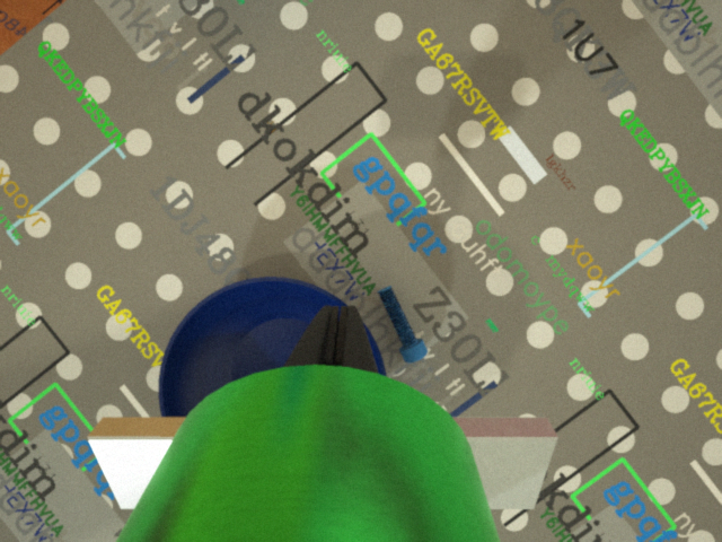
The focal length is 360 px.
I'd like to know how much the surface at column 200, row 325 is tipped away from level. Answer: 58 degrees
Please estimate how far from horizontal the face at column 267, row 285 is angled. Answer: 64 degrees
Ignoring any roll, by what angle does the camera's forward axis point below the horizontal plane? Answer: 88 degrees
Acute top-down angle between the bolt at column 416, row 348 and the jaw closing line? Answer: 64 degrees
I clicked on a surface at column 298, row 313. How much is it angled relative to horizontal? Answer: 40 degrees
